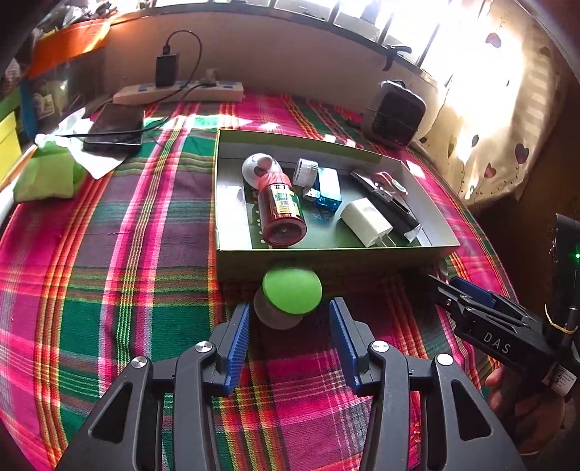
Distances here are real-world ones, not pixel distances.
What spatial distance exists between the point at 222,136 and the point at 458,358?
31.8 cm

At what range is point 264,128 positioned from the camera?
0.28 m

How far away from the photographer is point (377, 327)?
0.15m

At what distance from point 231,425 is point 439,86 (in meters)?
0.84

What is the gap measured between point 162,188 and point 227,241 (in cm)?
8.7

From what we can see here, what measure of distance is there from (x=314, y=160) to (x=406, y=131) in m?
0.27

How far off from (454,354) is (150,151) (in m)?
0.38

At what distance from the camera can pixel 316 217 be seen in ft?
0.65

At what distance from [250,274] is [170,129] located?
240 millimetres

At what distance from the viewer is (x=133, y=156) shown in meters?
0.19

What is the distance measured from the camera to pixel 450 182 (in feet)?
1.67

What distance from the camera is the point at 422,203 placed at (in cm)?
24.2

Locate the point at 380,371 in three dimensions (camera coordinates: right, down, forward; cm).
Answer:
(3.3, 4.5, 6.7)

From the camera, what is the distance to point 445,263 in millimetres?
220

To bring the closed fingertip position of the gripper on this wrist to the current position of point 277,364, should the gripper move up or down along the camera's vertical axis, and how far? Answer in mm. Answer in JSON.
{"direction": "down", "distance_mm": 35}

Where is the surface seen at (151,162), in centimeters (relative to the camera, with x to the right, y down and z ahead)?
(-14.5, -8.9, 19.1)

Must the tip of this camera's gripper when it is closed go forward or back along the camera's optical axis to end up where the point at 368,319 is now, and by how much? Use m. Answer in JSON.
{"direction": "forward", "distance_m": 0.022}

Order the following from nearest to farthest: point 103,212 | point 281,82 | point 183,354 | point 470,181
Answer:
point 183,354 → point 103,212 → point 281,82 → point 470,181

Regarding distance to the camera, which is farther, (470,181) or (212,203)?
(470,181)

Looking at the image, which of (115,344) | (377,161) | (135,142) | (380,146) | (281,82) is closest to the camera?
(115,344)

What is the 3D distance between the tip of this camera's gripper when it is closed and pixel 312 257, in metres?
0.03

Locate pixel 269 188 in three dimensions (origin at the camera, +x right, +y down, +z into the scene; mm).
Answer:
(-15, -43, 162)

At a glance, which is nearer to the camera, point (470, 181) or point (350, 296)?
point (350, 296)

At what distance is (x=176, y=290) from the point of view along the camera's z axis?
127 millimetres

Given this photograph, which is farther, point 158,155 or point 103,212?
point 158,155

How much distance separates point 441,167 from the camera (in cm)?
52.6

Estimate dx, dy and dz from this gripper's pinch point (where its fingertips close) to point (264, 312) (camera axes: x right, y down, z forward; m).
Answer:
(-0.015, 0.005, -0.001)
